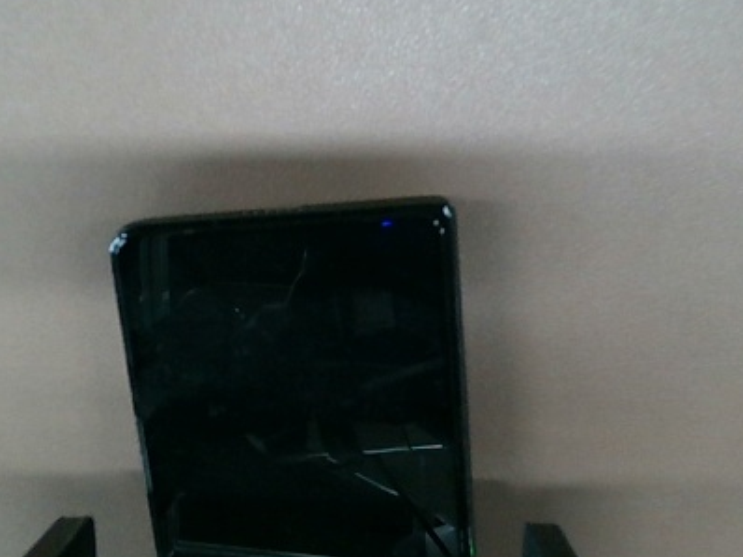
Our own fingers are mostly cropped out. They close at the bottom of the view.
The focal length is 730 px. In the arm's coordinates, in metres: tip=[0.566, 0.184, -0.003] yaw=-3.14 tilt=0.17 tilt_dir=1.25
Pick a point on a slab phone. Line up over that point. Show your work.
Slab phone: pixel (305, 462)
Spot straight below the gripper: (311, 538)
Error right in the picture: about 0.002 m
Error up in the picture: about 0.029 m
Picture right, in the arm's axes = (cos(yaw), sin(yaw)) = (cos(-3.14), sin(-3.14)) = (-1.000, -0.002)
Picture up, in the arm's axes = (-sin(yaw), cos(yaw)) = (0.002, -1.000)
Move = error right * picture right + error up * picture up = 0.002 * (-1.000, -0.002) + 0.029 * (0.002, -1.000) = (-0.002, -0.029) m
New position = tip + move = (0.566, 0.184) + (-0.002, -0.029) = (0.564, 0.155) m
Distance to move = sqrt((-0.002)^2 + (-0.029)^2) = 0.029 m
Already lined up (within 0.02 m)? 0.029 >= 0.02, so no
